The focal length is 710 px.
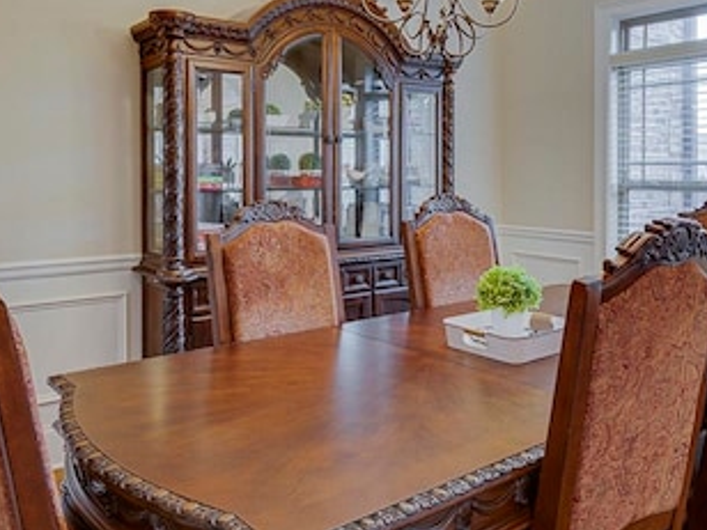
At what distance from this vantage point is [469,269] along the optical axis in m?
2.94

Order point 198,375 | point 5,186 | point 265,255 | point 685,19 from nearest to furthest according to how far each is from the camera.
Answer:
point 198,375
point 265,255
point 5,186
point 685,19

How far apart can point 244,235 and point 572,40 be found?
2.81m

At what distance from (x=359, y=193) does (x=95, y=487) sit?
2506 mm

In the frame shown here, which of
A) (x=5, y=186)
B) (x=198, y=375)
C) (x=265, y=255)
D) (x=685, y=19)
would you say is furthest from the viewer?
(x=685, y=19)

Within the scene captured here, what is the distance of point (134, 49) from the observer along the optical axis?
3285 mm

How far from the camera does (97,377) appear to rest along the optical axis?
1.83m

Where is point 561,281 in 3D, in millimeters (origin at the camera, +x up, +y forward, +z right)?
(-95, 4420, 1321)

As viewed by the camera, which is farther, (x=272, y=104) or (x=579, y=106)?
(x=579, y=106)

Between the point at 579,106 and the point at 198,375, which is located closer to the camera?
the point at 198,375

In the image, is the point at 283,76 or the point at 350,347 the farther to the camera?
the point at 283,76

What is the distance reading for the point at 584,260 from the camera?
4267 millimetres

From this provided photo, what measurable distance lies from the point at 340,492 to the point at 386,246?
261 centimetres

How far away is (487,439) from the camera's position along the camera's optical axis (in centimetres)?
138

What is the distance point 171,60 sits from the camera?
2989 mm

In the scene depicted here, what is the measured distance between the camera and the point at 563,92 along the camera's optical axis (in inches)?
169

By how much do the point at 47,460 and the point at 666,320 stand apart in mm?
1078

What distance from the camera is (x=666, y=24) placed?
3.84 meters

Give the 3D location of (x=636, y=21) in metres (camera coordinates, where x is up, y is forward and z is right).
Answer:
(1.43, 3.98, 1.67)

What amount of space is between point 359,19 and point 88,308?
1.89 metres

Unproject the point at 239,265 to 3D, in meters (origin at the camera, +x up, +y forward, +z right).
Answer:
(0.01, 2.34, -0.36)

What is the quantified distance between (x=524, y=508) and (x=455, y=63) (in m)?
3.03

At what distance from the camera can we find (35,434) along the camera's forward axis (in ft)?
3.52
